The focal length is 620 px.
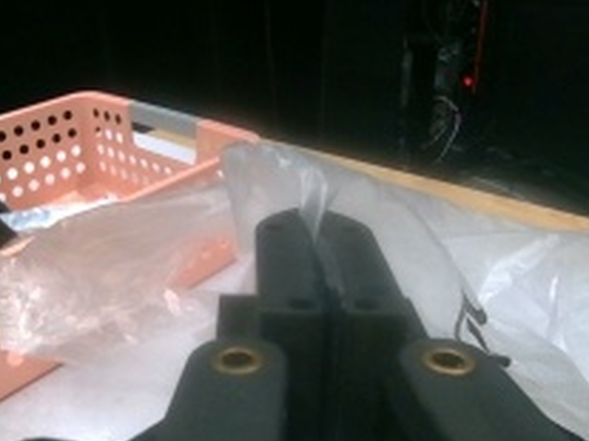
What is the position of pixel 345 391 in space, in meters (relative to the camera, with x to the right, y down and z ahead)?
(0.006, 0.022, 0.080)

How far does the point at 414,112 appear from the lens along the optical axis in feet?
6.404

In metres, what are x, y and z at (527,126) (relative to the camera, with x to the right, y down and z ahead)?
(0.704, -0.284, 1.933)

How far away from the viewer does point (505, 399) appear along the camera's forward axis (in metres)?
0.066

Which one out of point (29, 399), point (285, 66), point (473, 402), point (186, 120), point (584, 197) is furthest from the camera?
point (584, 197)

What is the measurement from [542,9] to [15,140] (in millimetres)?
1725

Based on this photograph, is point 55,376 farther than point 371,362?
Yes

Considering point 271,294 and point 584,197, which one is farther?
point 584,197

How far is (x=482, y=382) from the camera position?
0.227 ft

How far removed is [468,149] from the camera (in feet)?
6.761

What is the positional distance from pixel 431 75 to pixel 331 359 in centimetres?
196.8

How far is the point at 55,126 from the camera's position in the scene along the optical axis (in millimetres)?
500

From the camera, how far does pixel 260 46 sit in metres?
1.531

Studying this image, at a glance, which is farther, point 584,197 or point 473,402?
point 584,197

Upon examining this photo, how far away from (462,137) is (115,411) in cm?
191.8

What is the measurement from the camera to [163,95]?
168.8cm

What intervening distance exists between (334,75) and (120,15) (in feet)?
1.772

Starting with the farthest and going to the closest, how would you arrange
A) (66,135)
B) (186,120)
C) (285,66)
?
1. (285,66)
2. (66,135)
3. (186,120)

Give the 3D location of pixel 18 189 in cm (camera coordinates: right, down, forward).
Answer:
(-22.4, -2.5, 48.9)

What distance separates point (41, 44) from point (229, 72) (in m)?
0.476

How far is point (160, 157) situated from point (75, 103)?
10.1cm

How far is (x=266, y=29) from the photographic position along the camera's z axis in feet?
4.928

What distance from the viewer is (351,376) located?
0.260ft
